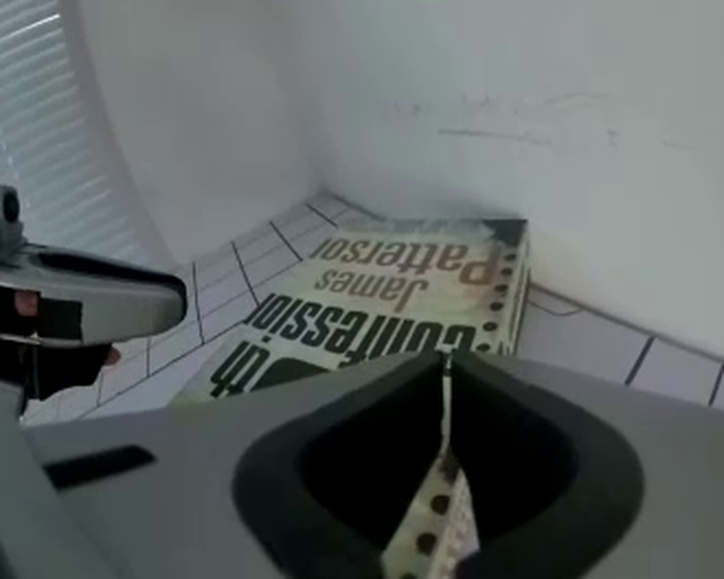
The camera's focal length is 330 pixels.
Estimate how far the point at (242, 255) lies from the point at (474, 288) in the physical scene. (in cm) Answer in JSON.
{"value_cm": 37.5}

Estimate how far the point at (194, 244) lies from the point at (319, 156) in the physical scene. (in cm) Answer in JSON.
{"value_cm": 23.4}

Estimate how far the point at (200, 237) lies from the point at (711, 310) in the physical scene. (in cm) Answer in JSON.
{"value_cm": 58.9}

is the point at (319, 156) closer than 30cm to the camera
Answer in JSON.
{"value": false}

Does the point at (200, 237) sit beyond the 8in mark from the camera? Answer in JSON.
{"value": true}

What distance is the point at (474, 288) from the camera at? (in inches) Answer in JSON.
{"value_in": 7.5}

